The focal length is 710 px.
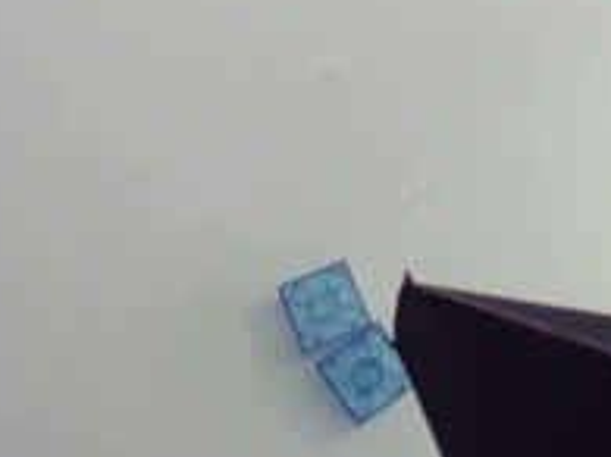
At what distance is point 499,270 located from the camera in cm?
31.7

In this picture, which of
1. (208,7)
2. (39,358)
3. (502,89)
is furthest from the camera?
(208,7)

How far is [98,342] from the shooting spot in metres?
0.317

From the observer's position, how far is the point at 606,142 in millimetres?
333

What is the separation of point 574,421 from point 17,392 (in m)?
0.293

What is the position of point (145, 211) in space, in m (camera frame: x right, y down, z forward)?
(-0.076, -0.008, 0.337)

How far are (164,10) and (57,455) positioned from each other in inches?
9.47

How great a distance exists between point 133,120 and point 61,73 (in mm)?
55

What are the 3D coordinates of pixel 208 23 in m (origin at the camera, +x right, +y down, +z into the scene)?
(-0.051, -0.110, 0.370)

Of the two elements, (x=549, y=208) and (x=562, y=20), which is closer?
(x=549, y=208)

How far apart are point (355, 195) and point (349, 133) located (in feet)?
0.106

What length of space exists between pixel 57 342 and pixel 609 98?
29.7cm

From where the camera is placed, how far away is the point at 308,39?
362 mm

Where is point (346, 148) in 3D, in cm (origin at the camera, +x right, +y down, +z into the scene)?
(2.0, -3.8, 34.1)

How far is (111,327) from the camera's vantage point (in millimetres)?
319

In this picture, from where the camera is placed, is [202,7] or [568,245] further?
[202,7]

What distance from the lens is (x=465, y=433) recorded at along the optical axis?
0.098m

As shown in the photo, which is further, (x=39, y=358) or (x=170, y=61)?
(x=170, y=61)

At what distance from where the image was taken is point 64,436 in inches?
11.94

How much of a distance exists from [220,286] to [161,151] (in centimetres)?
7.6

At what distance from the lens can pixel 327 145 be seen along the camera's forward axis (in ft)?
1.123

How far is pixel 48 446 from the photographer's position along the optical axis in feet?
0.991

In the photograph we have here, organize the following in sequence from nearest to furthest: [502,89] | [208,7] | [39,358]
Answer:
[39,358], [502,89], [208,7]
